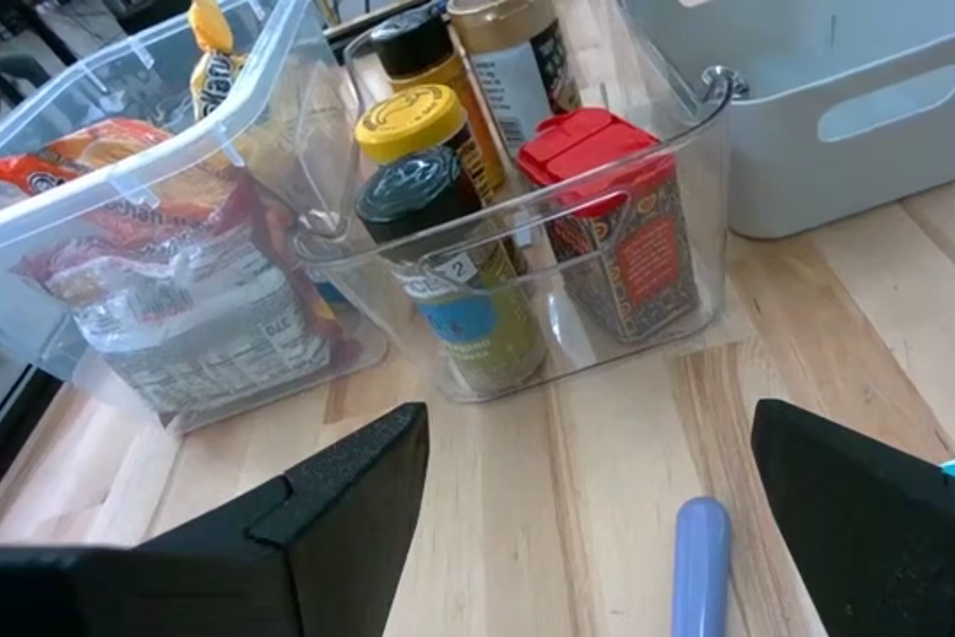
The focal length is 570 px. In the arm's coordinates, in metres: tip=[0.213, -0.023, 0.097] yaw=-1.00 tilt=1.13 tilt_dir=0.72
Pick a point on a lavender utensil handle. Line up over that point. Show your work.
Lavender utensil handle: at (702, 549)
Where the gripper would land: (671, 602)
Offset right in the image: about 0.013 m
Offset up in the image: about 0.015 m
Image right, in the arm's axes = (cos(yaw), sin(yaw)) = (cos(-1.00), sin(-1.00)) = (0.540, -0.841)
Image up, in the arm's axes = (-sin(yaw), cos(yaw)) = (0.841, 0.540)
Move = offset right * image right + offset up * image up = 0.013 * (0.540, -0.841) + 0.015 * (0.841, 0.540) = (0.020, -0.003) m
New position = tip + move = (0.213, -0.023) + (0.020, -0.003) = (0.233, -0.026) m
Length of the move = sqrt(0.020^2 + (-0.003)^2) = 0.02022 m
Lined up to begin with (within 0.02 m)? 0.02022 >= 0.02, so no
